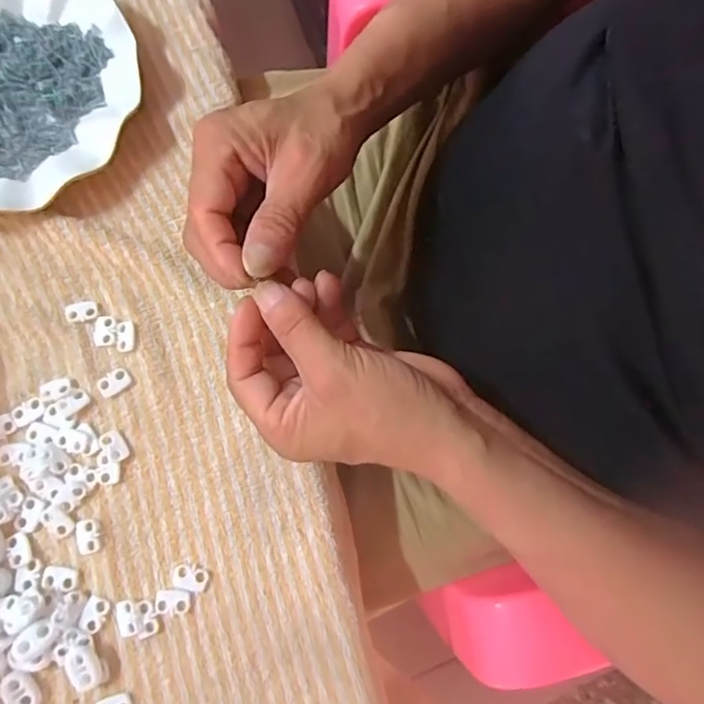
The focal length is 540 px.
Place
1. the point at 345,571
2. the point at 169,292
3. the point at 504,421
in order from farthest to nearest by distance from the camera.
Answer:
the point at 169,292, the point at 345,571, the point at 504,421

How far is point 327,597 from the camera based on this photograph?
29.7 cm

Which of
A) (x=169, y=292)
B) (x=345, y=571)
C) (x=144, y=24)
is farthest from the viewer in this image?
(x=144, y=24)

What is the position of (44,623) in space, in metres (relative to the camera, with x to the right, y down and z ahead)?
(-0.162, 0.143, 0.284)

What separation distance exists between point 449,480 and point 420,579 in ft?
0.40

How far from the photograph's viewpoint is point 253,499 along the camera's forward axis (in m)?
0.31

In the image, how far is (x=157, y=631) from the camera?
0.29 metres

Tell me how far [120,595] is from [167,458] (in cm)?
7.6

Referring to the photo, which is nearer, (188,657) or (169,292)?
(188,657)

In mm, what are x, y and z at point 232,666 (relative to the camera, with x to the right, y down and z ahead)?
(-65, 169, 290)

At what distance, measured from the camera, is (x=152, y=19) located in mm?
385

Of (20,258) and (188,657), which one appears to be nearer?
(188,657)

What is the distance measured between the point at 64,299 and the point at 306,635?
0.24m

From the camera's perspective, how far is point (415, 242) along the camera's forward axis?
387 mm

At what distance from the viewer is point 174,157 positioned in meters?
0.36

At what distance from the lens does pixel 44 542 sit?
0.988 feet

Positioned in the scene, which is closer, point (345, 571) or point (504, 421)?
point (504, 421)

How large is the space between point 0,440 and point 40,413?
0.03 m

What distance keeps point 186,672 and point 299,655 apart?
6.1cm

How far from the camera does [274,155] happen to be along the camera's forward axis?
269 millimetres

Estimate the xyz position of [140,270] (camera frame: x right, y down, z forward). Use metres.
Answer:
(-0.132, -0.051, 0.336)

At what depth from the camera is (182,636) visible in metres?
0.29

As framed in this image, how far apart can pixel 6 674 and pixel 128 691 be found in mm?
63
